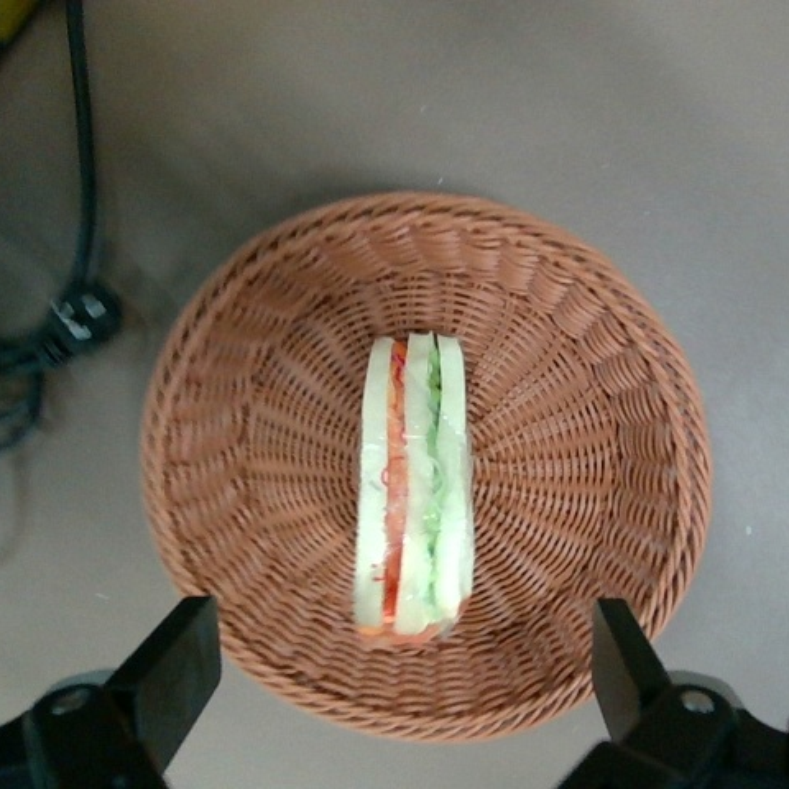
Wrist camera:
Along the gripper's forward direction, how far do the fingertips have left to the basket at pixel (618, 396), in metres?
0.189 metres

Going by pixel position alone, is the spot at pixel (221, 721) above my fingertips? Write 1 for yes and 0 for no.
0

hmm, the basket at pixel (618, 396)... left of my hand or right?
right

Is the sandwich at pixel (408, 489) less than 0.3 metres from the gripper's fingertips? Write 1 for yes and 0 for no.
1

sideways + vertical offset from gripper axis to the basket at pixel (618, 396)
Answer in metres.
0.100 metres right, then 0.025 metres up

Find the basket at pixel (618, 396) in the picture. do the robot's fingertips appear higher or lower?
lower

